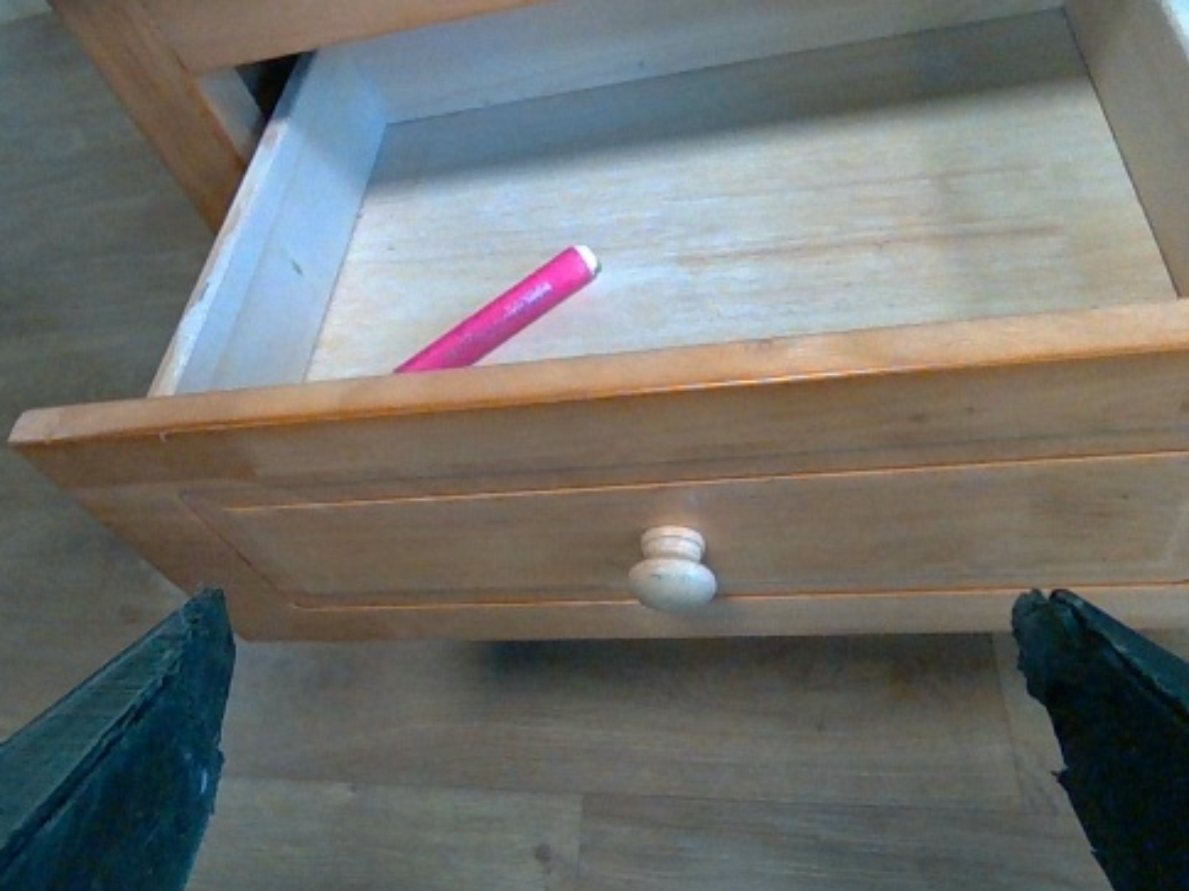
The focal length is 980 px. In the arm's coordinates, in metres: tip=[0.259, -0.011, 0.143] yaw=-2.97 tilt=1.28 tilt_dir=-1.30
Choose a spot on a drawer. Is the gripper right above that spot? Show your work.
Drawer: at (944, 327)
Where the gripper would land: below the image
Offset right in the image ≈ 0.061 m
Offset up in the image ≈ 0.105 m
Image right, in the arm's axes = (cos(yaw), sin(yaw)) = (cos(-2.97), sin(-2.97)) = (-0.985, -0.171)
Image up, in the arm's axes = (-sin(yaw), cos(yaw)) = (0.171, -0.985)
Move = offset right × image right + offset up × image up = 0.061 × (-0.985, -0.171) + 0.105 × (0.171, -0.985) = (-0.042, -0.114) m
Goal = tip + move = (0.259, -0.011) + (-0.042, -0.114) = (0.217, -0.125) m
Distance to move = √((-0.042)² + (-0.114)²) = 0.121 m
Lined up (within 0.02 m)? 0.121 ≥ 0.02, so no
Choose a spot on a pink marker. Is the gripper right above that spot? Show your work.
Pink marker: at (546, 285)
Where the gripper would land: below the image
Offset right in the image ≈ -0.056 m
Offset up in the image ≈ 0.249 m
Image right, in the arm's axes = (cos(yaw), sin(yaw)) = (cos(-2.97), sin(-2.97)) = (-0.985, -0.171)
Image up, in the arm's axes = (-sin(yaw), cos(yaw)) = (0.171, -0.985)
Move = offset right × image right + offset up × image up = -0.056 × (-0.985, -0.171) + 0.249 × (0.171, -0.985) = (0.098, -0.236) m
Goal = tip + move = (0.259, -0.011) + (0.098, -0.236) = (0.357, -0.247) m
Distance to move = √(0.098² + (-0.236)²) = 0.256 m
Lined up (within 0.02 m)? 0.256 ≥ 0.02, so no
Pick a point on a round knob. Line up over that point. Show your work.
Round knob: at (671, 580)
Where the gripper would land: below the image
Offset right in the image ≈ -0.014 m
Offset up in the image ≈ 0.092 m
Image right, in the arm's axes = (cos(yaw), sin(yaw)) = (cos(-2.97), sin(-2.97)) = (-0.985, -0.171)
Image up, in the arm's axes = (-sin(yaw), cos(yaw)) = (0.171, -0.985)
Move = offset right × image right + offset up × image up = -0.014 × (-0.985, -0.171) + 0.092 × (0.171, -0.985) = (0.030, -0.088) m
Goal = tip + move = (0.259, -0.011) + (0.030, -0.088) = (0.289, -0.099) m
Distance to move = √(0.030² + (-0.088)²) = 0.093 m
Lined up before the move (within 0.02 m)? 0.093 ≥ 0.02, so no
